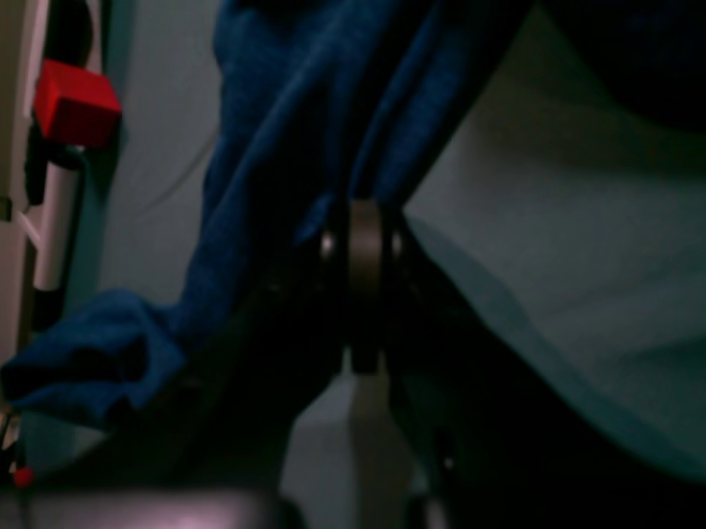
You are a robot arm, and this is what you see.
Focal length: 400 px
<question>If I'm looking through this camera, how far away is the spot at [418, 153]?</question>
<answer>11.4cm</answer>
<question>Tell me how far into the scene the spot at [3, 185] sits, measured from the camera.</question>
<answer>38.5cm</answer>
<question>In terms of distance from the camera, does the spot at [339, 156] exceed the spot at [10, 113]?</question>
<answer>No</answer>
<question>Depth-wise, which is further back, the spot at [2, 204] or the spot at [404, 162]?</question>
<answer>The spot at [2, 204]</answer>
<question>the depth at the spot at [6, 50]?</question>
<answer>34.6cm</answer>
